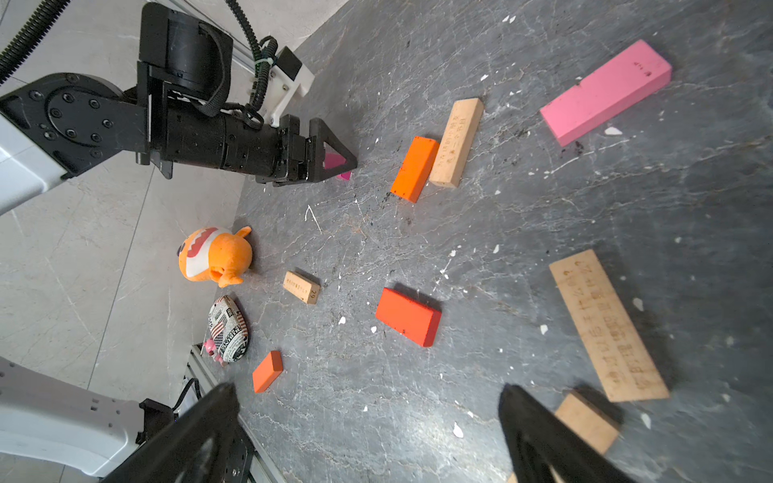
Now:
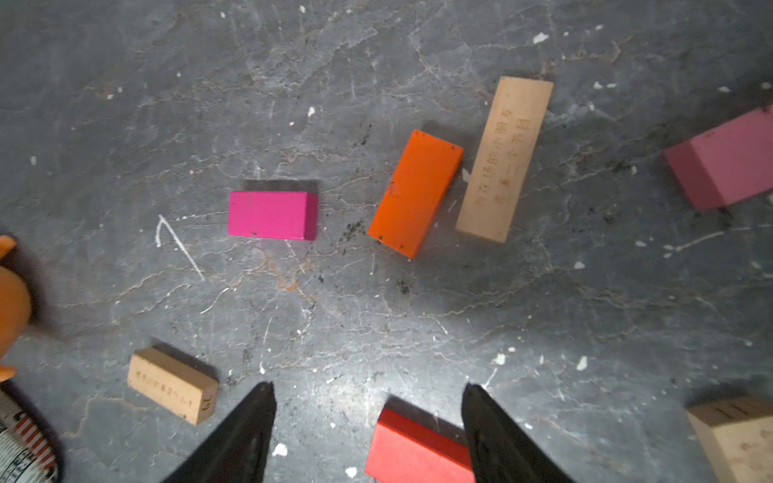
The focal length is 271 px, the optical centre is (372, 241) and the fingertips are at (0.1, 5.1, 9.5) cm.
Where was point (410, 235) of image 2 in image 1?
[408, 188]
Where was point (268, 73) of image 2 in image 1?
[361, 127]
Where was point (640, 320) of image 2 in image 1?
[529, 218]
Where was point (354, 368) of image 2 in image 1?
[381, 269]
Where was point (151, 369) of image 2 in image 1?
[293, 276]
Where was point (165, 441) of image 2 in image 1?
[293, 322]
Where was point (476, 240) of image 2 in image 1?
[446, 188]
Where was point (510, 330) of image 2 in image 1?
[459, 235]
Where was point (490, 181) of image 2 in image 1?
[445, 152]
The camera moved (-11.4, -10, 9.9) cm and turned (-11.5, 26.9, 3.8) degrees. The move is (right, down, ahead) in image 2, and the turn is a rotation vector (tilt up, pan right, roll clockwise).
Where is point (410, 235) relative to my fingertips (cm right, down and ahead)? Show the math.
Match in image 1: (408, 188)
Lens distortion: small
Without the rotation = (408, 188) rotated by (11.5, -26.9, -3.8) degrees = (268, 125)
Parallax in x = 268 − 410 = -142 px
Pixels from centre = 268 − 372 = -104 px
Depth = (focal length × move right − pixels from centre × move ahead) / parallax = (271 × (-11.4) − (-104) × 9.9) / (-142) = (-3089.4 − (-1029.6)) / (-142) = -2059.8 / (-142) = 14.5 cm
Right of the camera = (x − centre x) × depth / focal length = (410 − 372) × 14.5 / 271 = 2.0 cm
Down from the camera = (y − centre y) × depth / focal length = (235 − 241) × 14.5 / 271 = -0.3 cm
From the fingertips = (right, down, depth) − fingertips = (2.0, -0.3, 14.5) − (0.1, 5.1, 9.5) = (1.9, -5.4, 5.0) cm
Would the fingertips close on that exact spot? no
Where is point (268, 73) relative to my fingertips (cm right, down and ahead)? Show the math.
Match in image 1: (361, 127)
Lens distortion: small
Without the rotation = (361, 127) rotated by (11.5, -26.9, -3.8) degrees = (196, 35)
Parallax in x = 196 − 268 = -72 px
Pixels from centre = 196 − 372 = -176 px
Depth = (focal length × move right − pixels from centre × move ahead) / parallax = (271 × (-11.4) − (-176) × 9.9) / (-72) = (-3089.4 − (-1742.4)) / (-72) = -1347 / (-72) = 18.7 cm
Right of the camera ≈ -7.2 cm
Down from the camera ≈ -10.8 cm
From the fingertips = (right, down, depth) − fingertips = (-7.2, -10.8, 18.7) − (0.1, 5.1, 9.5) = (-7.3, -15.9, 9.2) cm
Would the fingertips close on that exact spot? no
